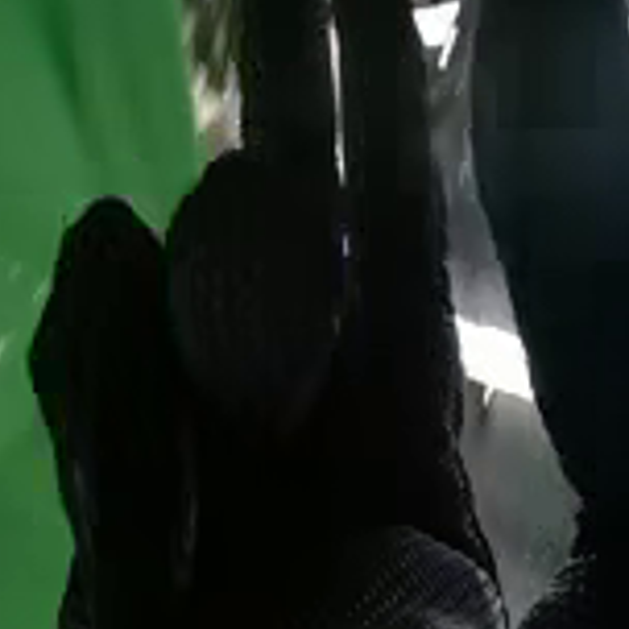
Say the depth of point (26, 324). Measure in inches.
45.0 inches
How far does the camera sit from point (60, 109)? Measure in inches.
44.8 inches
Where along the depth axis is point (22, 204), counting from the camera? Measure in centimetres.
109.4 centimetres
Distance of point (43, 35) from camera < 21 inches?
No
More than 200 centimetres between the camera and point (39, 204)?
No
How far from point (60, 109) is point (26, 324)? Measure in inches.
12.8 inches
